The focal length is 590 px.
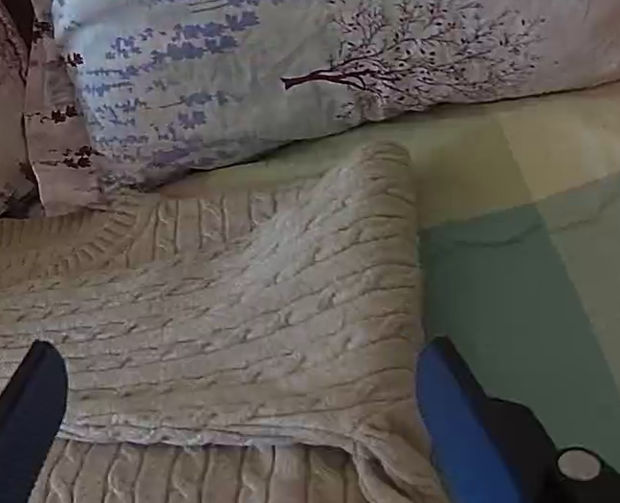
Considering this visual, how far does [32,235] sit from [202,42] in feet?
0.59

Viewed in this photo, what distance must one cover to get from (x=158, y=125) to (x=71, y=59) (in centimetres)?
7.0

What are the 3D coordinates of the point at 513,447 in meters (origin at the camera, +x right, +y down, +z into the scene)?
(0.032, 0.030, 0.084)

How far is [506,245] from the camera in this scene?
25.3 centimetres

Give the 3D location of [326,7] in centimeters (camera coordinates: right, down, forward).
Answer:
(1.0, -12.2, 27.9)

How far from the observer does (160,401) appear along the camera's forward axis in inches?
8.92

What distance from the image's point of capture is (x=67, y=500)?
20.8 centimetres

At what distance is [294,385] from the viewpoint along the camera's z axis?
8.39 inches

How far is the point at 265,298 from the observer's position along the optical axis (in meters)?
0.25

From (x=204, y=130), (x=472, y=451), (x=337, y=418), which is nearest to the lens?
(x=472, y=451)

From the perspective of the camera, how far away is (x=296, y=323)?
235mm

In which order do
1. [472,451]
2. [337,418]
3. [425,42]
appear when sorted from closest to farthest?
[472,451]
[337,418]
[425,42]

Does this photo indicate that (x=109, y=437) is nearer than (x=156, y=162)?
Yes

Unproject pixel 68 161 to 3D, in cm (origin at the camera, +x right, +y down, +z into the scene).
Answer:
(-16.3, -6.0, 37.3)

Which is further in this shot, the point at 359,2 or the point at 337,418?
the point at 359,2

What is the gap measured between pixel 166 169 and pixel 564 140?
0.771ft

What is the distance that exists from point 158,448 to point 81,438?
39 millimetres

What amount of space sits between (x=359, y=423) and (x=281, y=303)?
0.239 ft

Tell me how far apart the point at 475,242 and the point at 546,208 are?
38 millimetres

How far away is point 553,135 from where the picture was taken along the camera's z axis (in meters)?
0.28

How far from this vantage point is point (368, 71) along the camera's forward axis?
30.8 cm

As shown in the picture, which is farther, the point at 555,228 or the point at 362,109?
the point at 362,109

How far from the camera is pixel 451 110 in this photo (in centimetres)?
32.5
